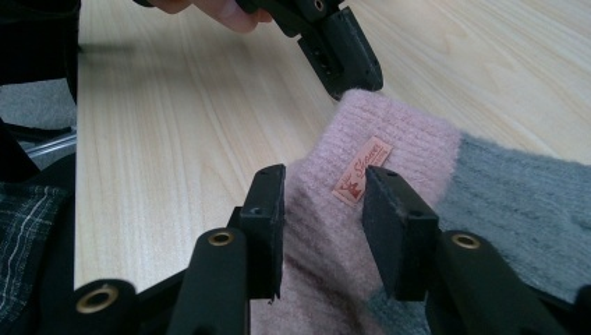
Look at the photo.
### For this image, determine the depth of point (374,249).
Estimated at 3.2 in.

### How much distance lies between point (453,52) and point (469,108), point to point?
It comes to 1.9 in.

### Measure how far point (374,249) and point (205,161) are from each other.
Straight line: 4.4 in.

